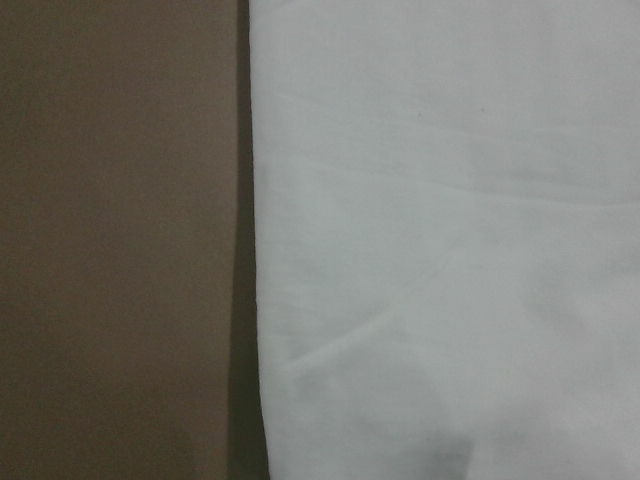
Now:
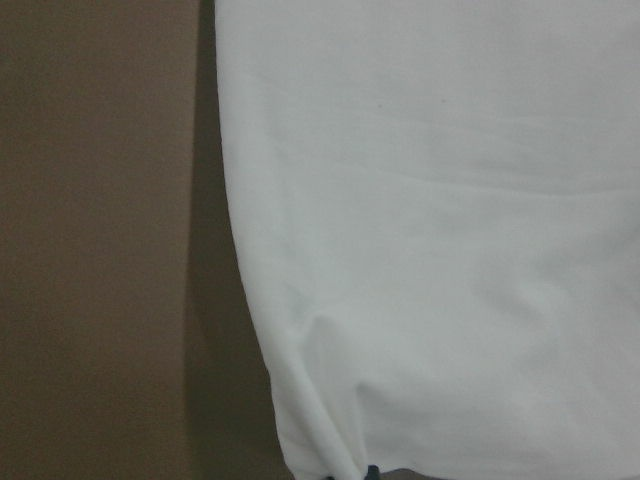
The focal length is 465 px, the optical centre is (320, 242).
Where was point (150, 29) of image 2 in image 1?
[185, 33]
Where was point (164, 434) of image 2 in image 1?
[199, 459]
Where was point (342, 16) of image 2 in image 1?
[380, 21]
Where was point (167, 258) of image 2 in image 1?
[202, 272]
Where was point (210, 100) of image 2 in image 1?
[246, 107]
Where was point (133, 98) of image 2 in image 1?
[167, 105]
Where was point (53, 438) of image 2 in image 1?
[84, 463]
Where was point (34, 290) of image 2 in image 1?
[65, 306]
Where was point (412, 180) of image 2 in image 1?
[452, 192]
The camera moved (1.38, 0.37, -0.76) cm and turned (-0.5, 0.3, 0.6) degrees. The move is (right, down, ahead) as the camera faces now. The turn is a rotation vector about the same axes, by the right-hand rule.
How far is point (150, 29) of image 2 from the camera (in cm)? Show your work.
Same point in image 1: (185, 33)
Lens distortion: small
Without the rotation = (185, 33) rotated by (0.5, -0.3, -0.6) degrees = (180, 29)
Parallax in x = 180 - 150 = 30 px
Pixels from centre = 180 - 320 = -140 px
Depth = (focal length * move right - pixels from centre * move ahead) / parallax = (465 * 1.38 - (-140) * (-0.76)) / 30 = (641.7 - 106.4) / 30 = 535.3 / 30 = 17.8 cm
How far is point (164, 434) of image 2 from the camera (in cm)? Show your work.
Same point in image 1: (199, 459)
Lens distortion: small
Without the rotation = (199, 459) rotated by (0.5, -0.3, -0.6) degrees = (199, 456)
Parallax in x = 199 - 164 = 35 px
Pixels from centre = 199 - 320 = -121 px
Depth = (focal length * move right - pixels from centre * move ahead) / parallax = (465 * 1.38 - (-121) * (-0.76)) / 35 = (641.7 - 91.96) / 35 = 549.74 / 35 = 15.7 cm
